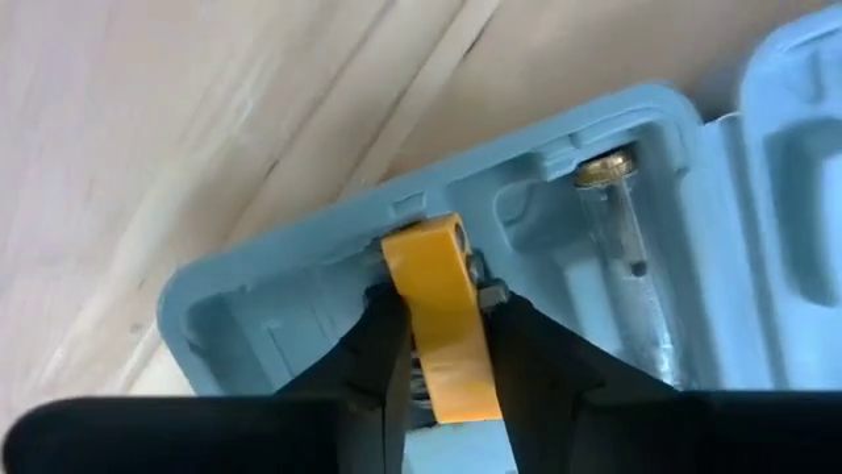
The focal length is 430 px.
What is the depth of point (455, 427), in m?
0.110
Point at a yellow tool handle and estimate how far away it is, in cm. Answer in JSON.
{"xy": [434, 296], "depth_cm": 9.3}
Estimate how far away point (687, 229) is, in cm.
10.0
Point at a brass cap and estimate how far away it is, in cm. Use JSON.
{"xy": [607, 169], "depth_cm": 9.8}
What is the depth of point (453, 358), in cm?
9.5
